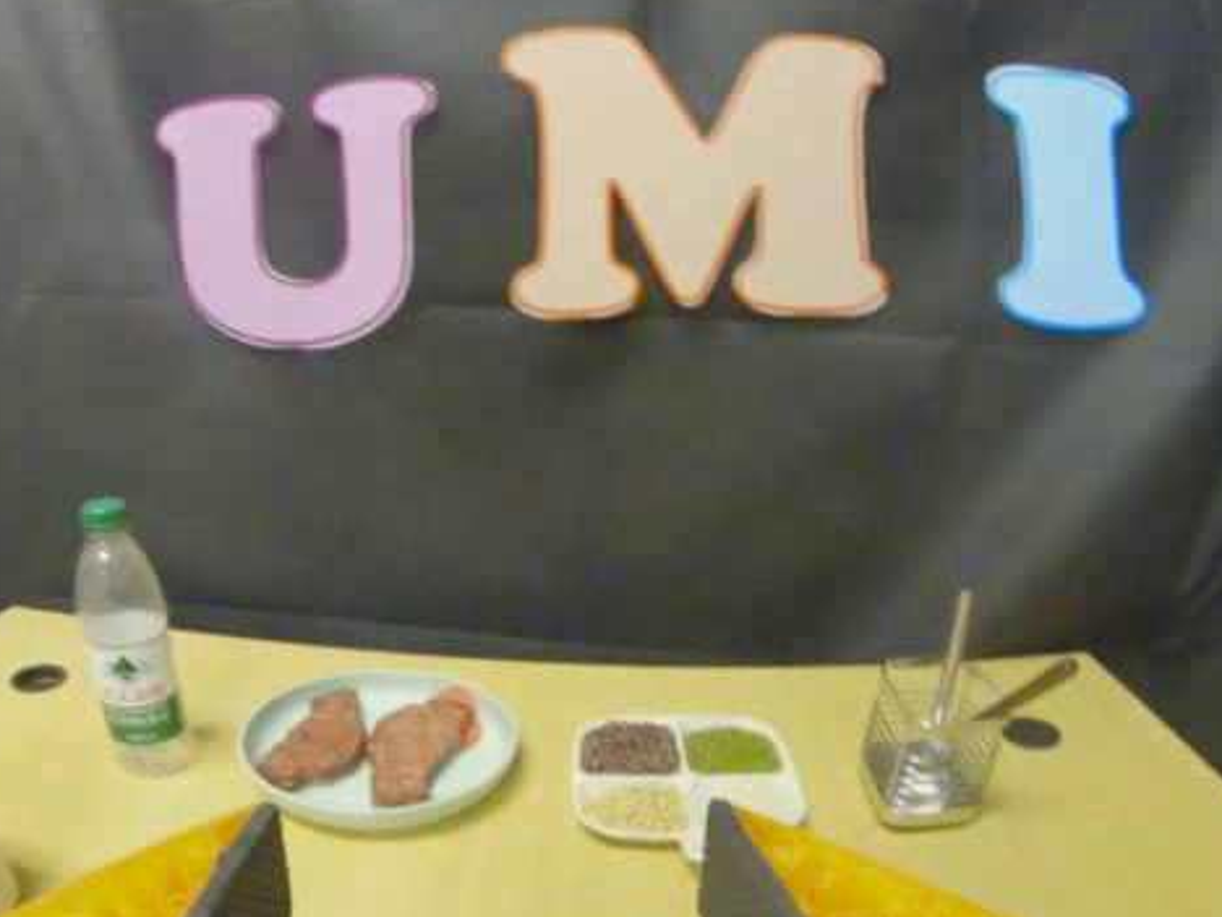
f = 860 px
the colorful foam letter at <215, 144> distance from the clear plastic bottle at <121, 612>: 60.4 centimetres
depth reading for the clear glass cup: 50.3 centimetres
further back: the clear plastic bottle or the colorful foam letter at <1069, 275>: the colorful foam letter
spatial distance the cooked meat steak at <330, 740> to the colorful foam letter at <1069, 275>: 86.1 centimetres
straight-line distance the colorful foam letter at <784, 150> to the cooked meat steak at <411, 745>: 70.0 centimetres
